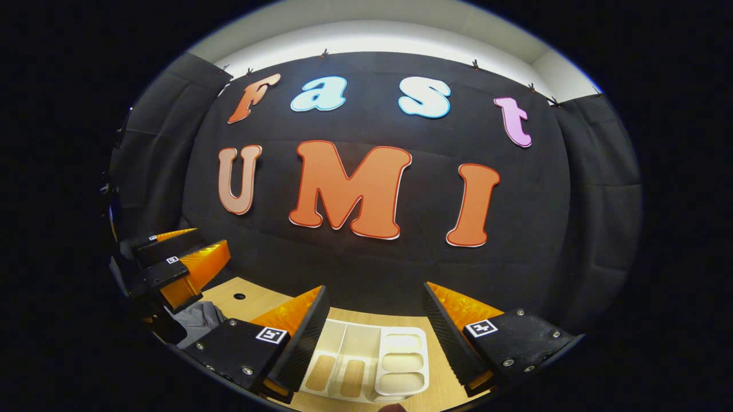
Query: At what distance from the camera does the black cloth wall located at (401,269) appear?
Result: 55.0 cm
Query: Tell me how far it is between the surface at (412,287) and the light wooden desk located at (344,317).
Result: 28.5 cm
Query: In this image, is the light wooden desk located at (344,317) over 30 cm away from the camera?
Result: yes
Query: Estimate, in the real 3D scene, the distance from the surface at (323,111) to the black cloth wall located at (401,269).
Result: 63.4 cm
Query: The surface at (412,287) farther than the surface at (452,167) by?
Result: 7.6 cm
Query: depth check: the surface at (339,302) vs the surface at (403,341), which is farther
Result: the surface at (339,302)
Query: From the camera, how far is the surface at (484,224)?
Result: 49.7 cm
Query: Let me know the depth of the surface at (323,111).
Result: 50.3 cm
